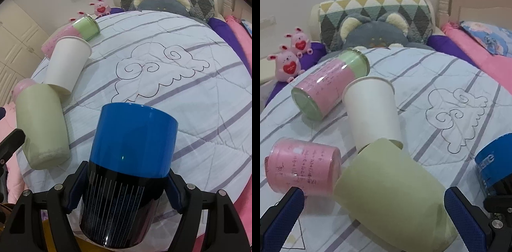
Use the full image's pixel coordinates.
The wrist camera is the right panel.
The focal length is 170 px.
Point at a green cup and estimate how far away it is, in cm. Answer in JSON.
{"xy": [393, 203], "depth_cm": 11.5}
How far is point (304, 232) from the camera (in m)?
0.158
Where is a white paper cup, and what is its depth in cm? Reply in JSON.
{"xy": [374, 113], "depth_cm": 18.3}
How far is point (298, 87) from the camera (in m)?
0.213
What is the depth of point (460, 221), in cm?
8.2
